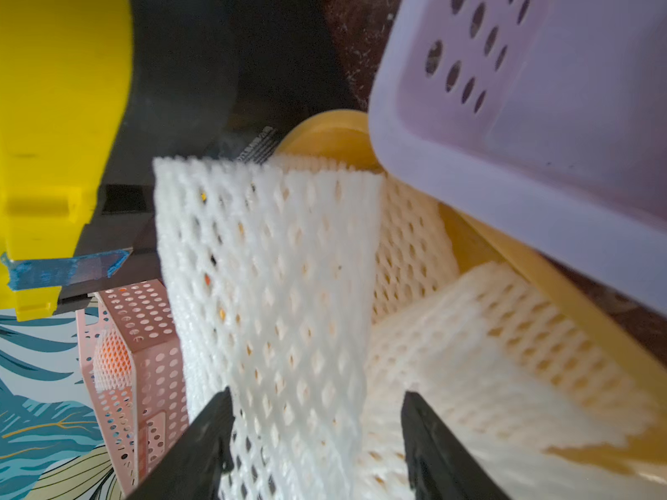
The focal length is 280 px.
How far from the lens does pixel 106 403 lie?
47.2cm

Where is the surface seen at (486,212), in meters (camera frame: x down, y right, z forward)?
(-0.008, 0.034, 0.066)

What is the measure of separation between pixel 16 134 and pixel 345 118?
9.6cm

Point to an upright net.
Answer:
(267, 282)

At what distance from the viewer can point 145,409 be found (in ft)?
0.973

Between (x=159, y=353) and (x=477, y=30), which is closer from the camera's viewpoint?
(x=477, y=30)

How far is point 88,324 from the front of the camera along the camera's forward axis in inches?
20.14

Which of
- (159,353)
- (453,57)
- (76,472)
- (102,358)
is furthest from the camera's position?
(76,472)

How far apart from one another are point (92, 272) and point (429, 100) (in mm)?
231

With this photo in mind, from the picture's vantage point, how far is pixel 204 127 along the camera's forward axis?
8.9cm

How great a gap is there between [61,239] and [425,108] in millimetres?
167

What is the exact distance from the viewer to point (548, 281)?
0.074 metres

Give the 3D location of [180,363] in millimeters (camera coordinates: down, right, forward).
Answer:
(125, -182, 322)

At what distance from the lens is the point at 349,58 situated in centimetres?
17.6

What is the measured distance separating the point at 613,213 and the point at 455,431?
0.290ft

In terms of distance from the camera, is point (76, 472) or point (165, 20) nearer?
point (165, 20)

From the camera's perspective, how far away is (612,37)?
0.106 m

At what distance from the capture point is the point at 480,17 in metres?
0.088
